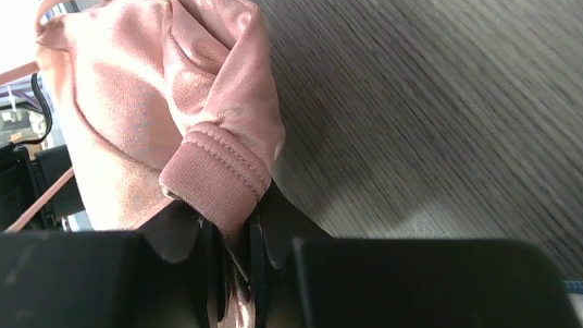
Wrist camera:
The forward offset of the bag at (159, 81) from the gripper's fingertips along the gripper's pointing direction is 0.4 inches.
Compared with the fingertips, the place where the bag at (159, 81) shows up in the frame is higher.
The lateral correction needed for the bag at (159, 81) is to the left.
